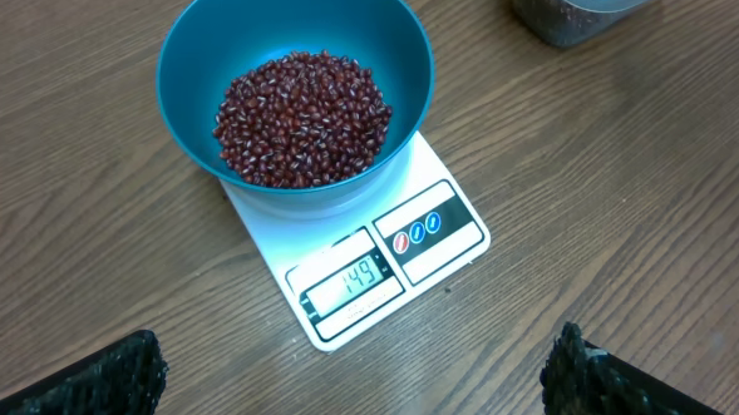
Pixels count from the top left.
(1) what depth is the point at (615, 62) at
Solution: 387 millimeters
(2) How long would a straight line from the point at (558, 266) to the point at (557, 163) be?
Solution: 89 millimeters
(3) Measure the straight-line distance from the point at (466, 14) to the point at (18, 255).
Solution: 435 millimeters
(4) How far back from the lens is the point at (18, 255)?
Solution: 300 millimeters
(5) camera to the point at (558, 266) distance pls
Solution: 317 millimeters
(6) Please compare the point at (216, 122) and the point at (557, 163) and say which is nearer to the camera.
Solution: the point at (216, 122)
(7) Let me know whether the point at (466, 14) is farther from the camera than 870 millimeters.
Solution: no
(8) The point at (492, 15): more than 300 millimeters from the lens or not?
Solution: yes
